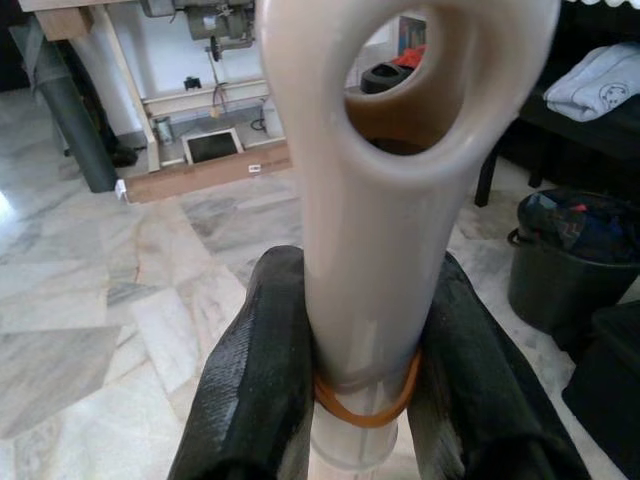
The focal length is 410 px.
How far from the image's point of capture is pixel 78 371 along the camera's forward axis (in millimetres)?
1010

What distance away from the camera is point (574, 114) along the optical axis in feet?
3.177

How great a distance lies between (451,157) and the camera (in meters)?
0.077

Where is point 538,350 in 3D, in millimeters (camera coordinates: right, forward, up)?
(504, 950, -265)

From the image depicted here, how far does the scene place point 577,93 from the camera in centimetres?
94.2

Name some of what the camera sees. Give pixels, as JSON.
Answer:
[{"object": "looped handle", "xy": [375, 260]}]

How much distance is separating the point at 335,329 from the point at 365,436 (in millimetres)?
34

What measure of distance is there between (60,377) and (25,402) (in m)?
0.081

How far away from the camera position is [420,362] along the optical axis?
71 millimetres

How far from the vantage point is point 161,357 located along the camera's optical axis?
1.022m

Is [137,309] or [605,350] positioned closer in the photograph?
[605,350]

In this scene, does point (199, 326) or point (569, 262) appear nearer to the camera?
point (569, 262)

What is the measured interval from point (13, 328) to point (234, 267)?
2.065ft

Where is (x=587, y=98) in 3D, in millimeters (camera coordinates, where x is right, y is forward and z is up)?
(604, 927, 319)

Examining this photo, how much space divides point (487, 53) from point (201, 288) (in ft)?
3.977

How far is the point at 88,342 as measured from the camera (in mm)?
1078

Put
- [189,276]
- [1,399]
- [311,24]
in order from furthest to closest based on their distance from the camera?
[189,276], [1,399], [311,24]

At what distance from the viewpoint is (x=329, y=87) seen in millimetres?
70
